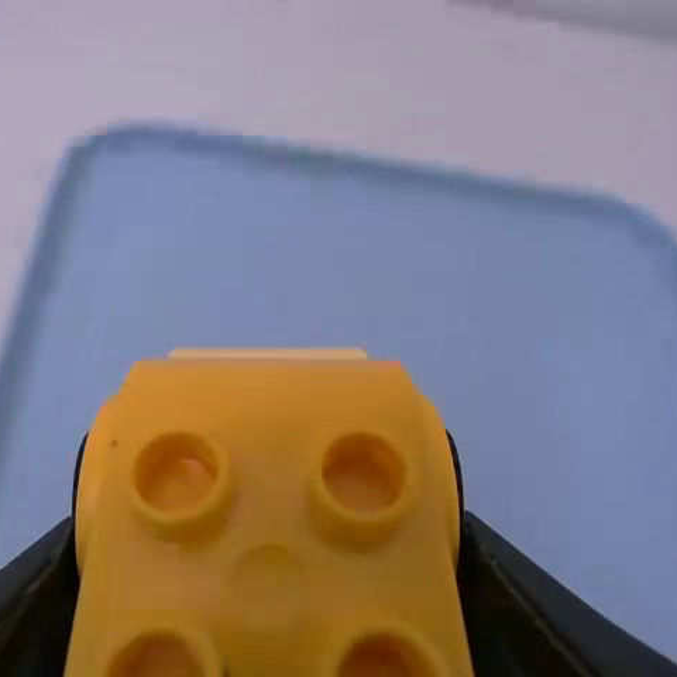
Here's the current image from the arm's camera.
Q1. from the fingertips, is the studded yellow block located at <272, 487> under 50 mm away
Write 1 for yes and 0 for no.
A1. 1

